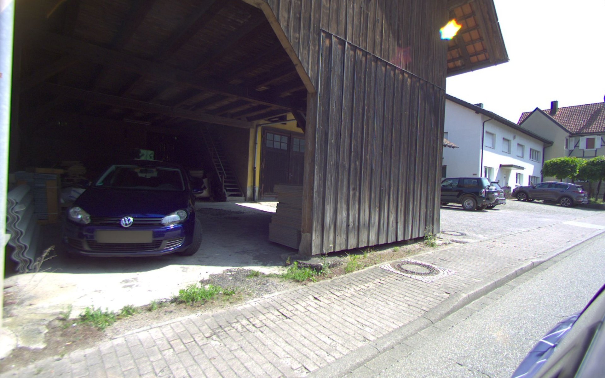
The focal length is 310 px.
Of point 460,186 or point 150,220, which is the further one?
point 460,186

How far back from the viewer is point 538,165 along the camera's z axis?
35.1 meters

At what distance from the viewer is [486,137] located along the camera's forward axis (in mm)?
25716

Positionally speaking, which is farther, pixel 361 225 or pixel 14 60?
pixel 361 225

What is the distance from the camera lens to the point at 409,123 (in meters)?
6.63

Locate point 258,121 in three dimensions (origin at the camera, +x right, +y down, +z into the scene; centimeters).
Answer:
(-188, -290, 1470)

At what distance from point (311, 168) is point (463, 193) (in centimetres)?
1551

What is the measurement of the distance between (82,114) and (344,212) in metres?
14.8

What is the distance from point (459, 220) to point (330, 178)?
8837 millimetres

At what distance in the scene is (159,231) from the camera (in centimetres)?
420

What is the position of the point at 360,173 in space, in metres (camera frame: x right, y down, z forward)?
(1.11, -0.21, 5.64)

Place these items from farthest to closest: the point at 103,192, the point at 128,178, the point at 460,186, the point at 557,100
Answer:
the point at 557,100 > the point at 460,186 > the point at 128,178 > the point at 103,192

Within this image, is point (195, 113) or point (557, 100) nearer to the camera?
point (195, 113)

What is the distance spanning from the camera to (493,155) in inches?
1051

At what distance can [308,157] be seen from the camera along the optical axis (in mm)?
5100

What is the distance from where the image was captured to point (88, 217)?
4.15 m

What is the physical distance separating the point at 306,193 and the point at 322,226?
1.88ft

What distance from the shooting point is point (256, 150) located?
1457 centimetres

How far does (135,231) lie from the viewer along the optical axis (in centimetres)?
408

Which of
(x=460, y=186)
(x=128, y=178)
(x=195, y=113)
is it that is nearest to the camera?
(x=128, y=178)

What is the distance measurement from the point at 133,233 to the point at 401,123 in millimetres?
5202

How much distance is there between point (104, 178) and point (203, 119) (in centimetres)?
831

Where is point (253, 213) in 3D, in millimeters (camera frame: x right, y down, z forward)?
(-1513, 901, 10603)
